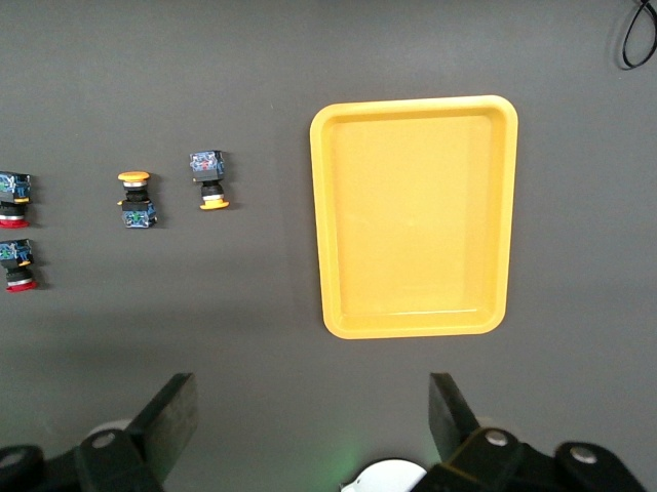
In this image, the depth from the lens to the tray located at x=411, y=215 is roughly 565 mm.
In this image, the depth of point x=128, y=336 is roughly 638 mm.
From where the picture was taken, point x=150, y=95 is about 534 mm away.
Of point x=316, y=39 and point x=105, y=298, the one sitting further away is point x=105, y=298.
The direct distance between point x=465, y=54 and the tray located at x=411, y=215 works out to 219 mm.
